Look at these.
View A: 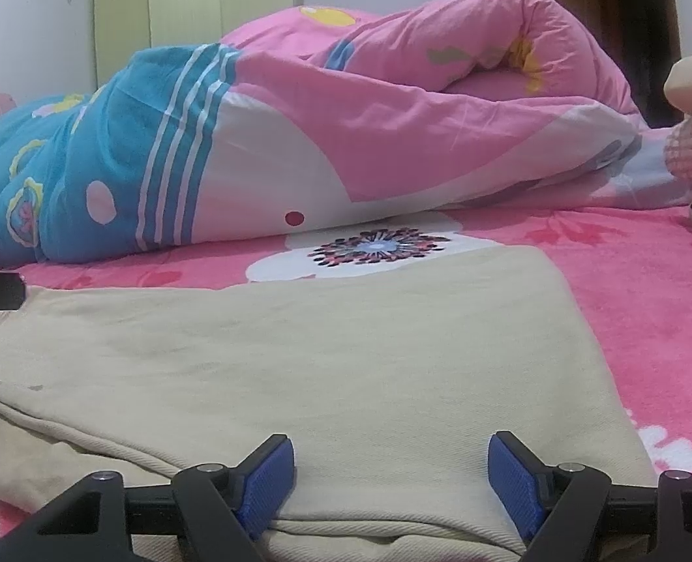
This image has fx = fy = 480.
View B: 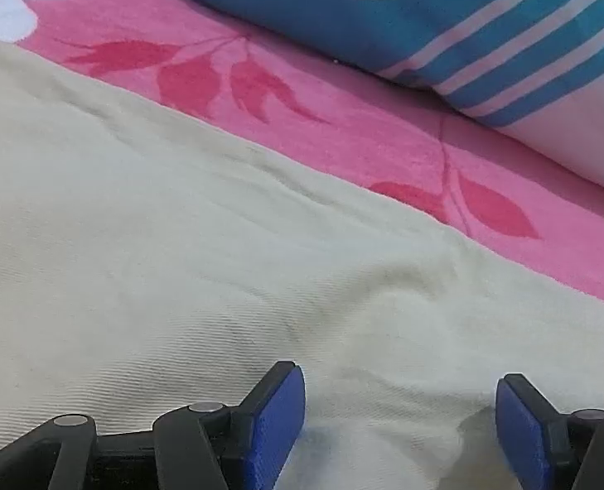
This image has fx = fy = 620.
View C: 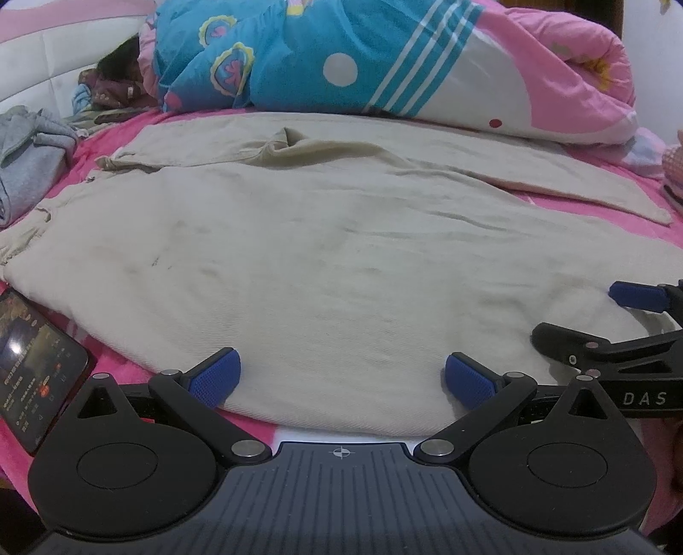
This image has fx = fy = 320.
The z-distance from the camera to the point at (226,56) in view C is 48.5 cm.
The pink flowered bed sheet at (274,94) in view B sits 34.8 cm from the camera.
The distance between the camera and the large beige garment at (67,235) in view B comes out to 16.8 cm.
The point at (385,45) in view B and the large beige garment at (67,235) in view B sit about 27.6 cm from each other.
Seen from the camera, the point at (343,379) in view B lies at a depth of 16.6 cm.
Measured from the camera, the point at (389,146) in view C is 37.7 cm away.
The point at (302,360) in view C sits 14.6 cm from the camera.
